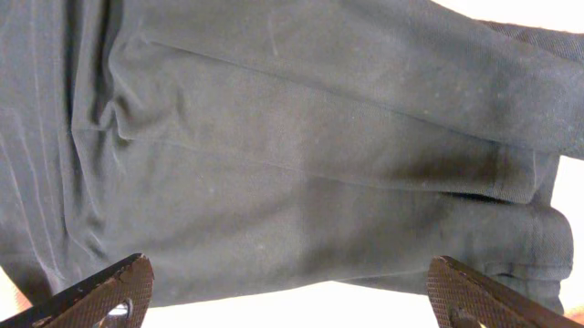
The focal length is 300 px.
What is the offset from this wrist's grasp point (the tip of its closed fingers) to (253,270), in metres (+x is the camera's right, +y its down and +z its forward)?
(-0.032, 0.061, 0.169)

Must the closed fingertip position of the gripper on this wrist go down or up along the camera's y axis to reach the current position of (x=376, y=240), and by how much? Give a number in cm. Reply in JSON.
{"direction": "down", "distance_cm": 2.5}

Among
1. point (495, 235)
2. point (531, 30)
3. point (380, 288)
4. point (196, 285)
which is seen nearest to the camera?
point (531, 30)

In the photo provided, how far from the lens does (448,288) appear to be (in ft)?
0.28

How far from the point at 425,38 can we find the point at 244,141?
0.15 m

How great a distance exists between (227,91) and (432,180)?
0.17 m

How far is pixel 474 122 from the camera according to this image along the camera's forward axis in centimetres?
18.9

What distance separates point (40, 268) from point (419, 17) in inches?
18.17

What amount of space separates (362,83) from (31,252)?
0.41 metres

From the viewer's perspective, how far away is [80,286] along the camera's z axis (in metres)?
0.07

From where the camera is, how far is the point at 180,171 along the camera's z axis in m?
0.26

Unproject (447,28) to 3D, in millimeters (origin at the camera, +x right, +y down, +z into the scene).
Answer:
(98, -83, 181)

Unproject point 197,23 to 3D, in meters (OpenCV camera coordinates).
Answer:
(-0.070, -0.107, 0.224)

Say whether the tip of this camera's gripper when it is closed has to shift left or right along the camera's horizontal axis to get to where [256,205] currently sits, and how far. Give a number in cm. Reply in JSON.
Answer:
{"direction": "left", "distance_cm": 2.7}

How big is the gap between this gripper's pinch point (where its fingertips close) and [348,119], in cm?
14.0

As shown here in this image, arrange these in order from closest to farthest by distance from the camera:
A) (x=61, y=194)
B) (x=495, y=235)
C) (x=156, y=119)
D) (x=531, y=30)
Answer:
(x=531, y=30), (x=495, y=235), (x=156, y=119), (x=61, y=194)

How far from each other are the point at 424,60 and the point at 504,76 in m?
0.05

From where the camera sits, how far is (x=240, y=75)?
22.5 cm

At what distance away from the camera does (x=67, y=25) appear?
0.843 ft

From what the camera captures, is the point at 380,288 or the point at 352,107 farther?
the point at 380,288

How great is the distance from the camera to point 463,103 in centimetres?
18.8

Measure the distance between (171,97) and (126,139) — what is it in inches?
2.54

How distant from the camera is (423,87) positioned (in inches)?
7.58

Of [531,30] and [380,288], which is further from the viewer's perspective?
[380,288]

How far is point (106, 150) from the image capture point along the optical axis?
0.910 ft

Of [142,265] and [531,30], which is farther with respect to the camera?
[531,30]

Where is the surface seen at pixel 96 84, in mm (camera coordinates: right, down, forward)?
(-173, -70, 263)
